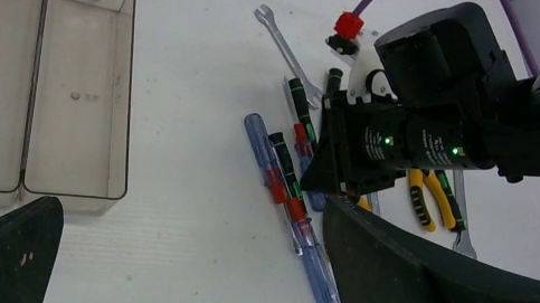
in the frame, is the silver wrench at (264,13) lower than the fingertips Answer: No.
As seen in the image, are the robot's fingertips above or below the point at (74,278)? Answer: The robot's fingertips appear above the point at (74,278) in the image.
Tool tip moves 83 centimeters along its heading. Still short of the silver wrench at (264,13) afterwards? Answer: No.
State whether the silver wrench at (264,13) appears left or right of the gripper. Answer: Right, as far as I can tell.
